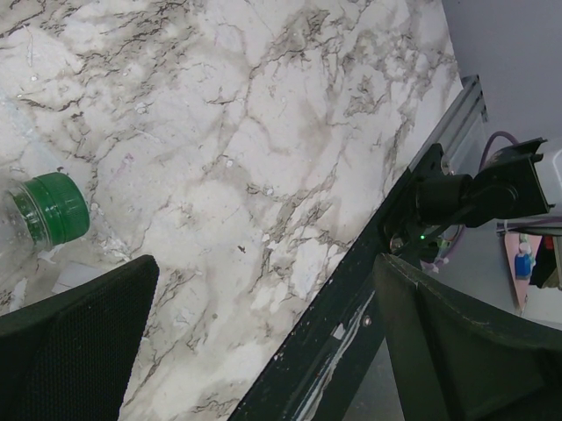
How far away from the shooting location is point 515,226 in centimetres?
74.4

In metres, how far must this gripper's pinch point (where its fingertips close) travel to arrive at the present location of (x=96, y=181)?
0.125

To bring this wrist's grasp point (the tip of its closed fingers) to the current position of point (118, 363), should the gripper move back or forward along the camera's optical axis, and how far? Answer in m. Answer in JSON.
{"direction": "back", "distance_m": 0.035}

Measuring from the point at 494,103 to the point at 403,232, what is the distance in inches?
14.89

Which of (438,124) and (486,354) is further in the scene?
(438,124)

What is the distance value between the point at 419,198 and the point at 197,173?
31.3cm

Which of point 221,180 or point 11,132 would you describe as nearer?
point 11,132

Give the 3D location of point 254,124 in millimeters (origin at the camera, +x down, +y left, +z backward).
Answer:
(-68, 21, -302)

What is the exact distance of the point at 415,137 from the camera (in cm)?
50.4

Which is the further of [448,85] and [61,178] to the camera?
[448,85]

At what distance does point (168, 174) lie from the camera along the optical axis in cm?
24.8

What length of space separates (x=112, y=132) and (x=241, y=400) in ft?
0.709

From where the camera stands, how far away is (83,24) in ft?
0.697

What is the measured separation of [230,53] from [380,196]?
23.8 centimetres

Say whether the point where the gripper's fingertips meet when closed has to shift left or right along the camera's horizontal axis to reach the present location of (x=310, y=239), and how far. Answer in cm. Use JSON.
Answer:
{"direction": "right", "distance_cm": 3.4}

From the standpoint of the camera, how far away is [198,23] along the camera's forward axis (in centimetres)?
26.6

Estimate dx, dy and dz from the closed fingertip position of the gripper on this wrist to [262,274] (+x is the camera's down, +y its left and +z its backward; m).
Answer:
(0.031, 0.008, -0.158)

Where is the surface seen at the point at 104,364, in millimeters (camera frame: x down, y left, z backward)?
(43, 49, -104)

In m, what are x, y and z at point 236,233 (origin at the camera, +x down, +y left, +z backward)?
(0.018, 0.033, -0.289)

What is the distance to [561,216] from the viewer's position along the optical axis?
0.685 metres

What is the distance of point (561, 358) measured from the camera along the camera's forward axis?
5.3 centimetres

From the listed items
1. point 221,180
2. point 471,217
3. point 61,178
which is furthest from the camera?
point 471,217

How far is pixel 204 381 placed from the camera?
0.266 metres

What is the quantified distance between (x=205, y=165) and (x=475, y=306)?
0.691ft

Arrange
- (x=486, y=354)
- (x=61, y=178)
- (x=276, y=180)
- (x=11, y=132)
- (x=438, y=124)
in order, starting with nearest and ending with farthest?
(x=486, y=354) < (x=61, y=178) < (x=11, y=132) < (x=276, y=180) < (x=438, y=124)

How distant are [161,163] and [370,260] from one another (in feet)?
0.863

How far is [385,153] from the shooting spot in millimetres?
448
